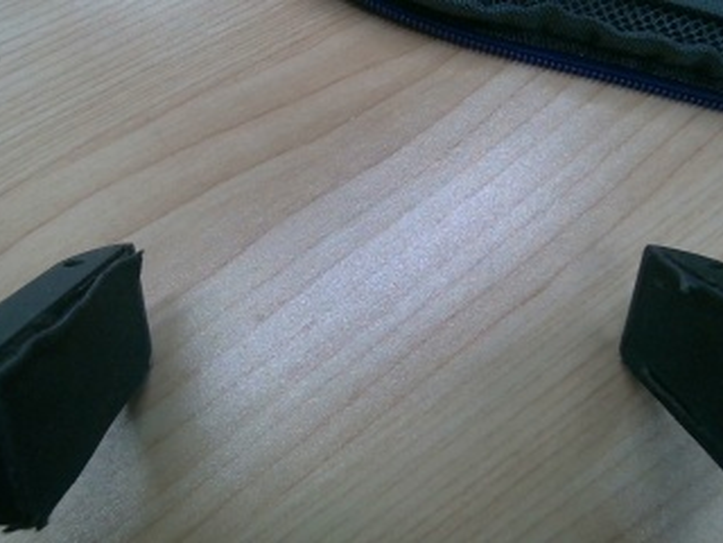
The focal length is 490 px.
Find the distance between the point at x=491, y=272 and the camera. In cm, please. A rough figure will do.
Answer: Approximately 11 centimeters.
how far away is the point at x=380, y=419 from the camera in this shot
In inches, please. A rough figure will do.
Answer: Approximately 4 inches.
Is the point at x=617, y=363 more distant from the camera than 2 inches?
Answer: Yep.
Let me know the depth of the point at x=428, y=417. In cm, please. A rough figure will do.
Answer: Approximately 9 centimeters.
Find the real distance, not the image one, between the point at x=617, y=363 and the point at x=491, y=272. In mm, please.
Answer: Approximately 31 millimeters.
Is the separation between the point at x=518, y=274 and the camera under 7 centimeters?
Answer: Nope.
